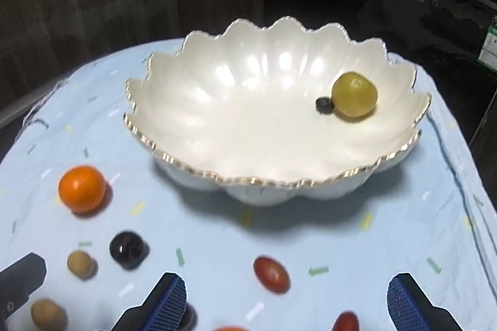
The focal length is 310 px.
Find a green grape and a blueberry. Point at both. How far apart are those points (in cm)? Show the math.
Green grape: at (353, 95), depth ≈ 29.1 cm
Blueberry: at (323, 104), depth ≈ 31.6 cm
Offset across the image ≈ 2.7 cm
Depth offset = 31.6 - 29.1 = 2.5 cm
Total distance = sqrt(offset across the image^2 + depth offset^2) = sqrt(2.7^2 + 2.5^2) = 3.7 cm
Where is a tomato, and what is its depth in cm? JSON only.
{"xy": [271, 274], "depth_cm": 20.1}
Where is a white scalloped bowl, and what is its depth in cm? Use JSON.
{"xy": [231, 115], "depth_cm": 32.3}
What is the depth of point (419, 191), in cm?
26.2
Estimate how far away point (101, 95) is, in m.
0.36
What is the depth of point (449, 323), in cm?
7.9
